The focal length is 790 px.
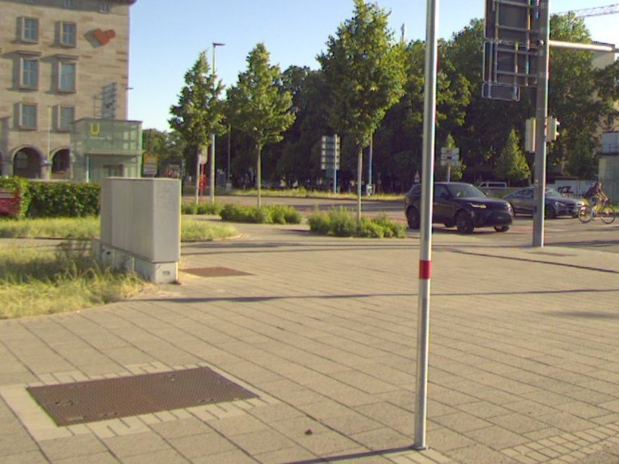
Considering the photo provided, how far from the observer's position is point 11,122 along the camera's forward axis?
79615 mm

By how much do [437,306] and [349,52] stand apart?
13.7m

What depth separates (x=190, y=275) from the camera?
448 inches

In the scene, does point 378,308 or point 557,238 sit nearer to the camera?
point 378,308

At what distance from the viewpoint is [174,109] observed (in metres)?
34.5

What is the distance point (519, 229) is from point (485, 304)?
1747cm

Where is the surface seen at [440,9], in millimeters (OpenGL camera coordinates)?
(711, 1154, -4162)

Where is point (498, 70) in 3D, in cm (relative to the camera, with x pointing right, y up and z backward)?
(483, 396, -1966)

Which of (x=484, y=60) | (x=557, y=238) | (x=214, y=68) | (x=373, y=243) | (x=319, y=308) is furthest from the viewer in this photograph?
(x=214, y=68)

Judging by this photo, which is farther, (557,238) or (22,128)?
(22,128)

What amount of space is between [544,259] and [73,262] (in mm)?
8600

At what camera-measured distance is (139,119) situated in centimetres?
4011

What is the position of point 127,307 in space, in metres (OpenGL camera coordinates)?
(-1.81, -0.73, -8.21)

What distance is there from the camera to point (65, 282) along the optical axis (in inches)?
384

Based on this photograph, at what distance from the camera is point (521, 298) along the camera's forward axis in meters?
10.0

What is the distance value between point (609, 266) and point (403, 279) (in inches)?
193

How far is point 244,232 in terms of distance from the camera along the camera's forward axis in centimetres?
1993

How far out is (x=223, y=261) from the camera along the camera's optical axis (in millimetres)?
13647

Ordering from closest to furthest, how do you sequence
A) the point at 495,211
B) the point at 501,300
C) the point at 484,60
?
the point at 501,300, the point at 484,60, the point at 495,211

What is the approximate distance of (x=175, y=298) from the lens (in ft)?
29.5

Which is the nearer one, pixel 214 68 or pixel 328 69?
pixel 328 69

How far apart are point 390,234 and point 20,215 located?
11.0 m

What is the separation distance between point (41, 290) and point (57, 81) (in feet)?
252
